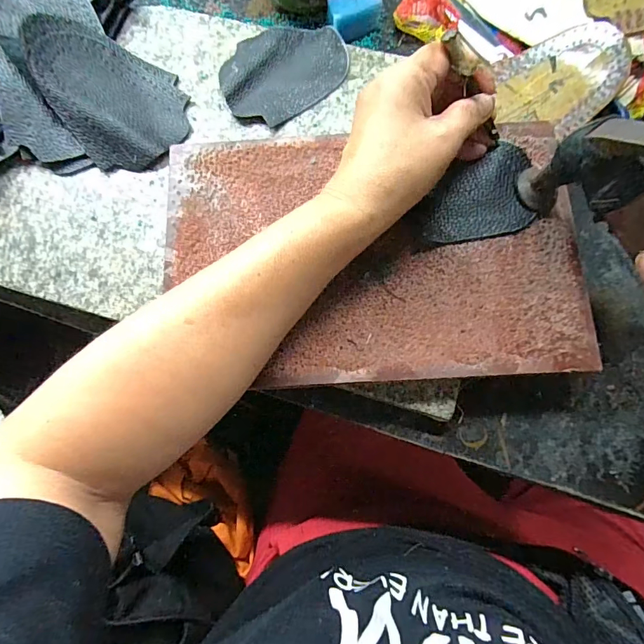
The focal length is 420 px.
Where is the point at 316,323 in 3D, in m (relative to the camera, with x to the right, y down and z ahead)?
(-0.004, 0.001, 0.274)

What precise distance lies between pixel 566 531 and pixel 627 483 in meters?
0.240

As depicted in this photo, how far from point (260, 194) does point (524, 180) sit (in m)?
0.180

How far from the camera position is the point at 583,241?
12.59 inches

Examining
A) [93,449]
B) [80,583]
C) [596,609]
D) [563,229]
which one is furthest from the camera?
[596,609]

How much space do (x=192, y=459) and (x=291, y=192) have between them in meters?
0.344

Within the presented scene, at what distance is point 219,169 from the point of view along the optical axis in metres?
0.302

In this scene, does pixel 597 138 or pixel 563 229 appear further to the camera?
pixel 563 229

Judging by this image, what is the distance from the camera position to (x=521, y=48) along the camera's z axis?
1.140ft

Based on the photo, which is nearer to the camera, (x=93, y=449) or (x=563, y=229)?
(x=93, y=449)

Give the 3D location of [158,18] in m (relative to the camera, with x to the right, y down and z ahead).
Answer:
(-0.142, -0.264, 0.363)

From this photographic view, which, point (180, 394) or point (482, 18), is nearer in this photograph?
point (180, 394)

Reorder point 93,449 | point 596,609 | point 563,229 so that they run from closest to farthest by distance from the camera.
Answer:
point 93,449
point 563,229
point 596,609

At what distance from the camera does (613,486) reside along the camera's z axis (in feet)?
0.911

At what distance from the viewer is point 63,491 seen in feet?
0.616

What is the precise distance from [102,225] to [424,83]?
24.9cm

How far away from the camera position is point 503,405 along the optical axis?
29.4 centimetres

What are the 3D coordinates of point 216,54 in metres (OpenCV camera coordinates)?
(-0.089, -0.225, 0.351)

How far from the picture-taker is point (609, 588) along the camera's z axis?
1.088 feet

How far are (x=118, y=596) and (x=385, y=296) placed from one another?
0.370m

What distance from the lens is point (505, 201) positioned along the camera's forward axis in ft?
0.928

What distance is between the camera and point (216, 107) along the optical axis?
0.340 meters

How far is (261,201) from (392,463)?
1.117ft
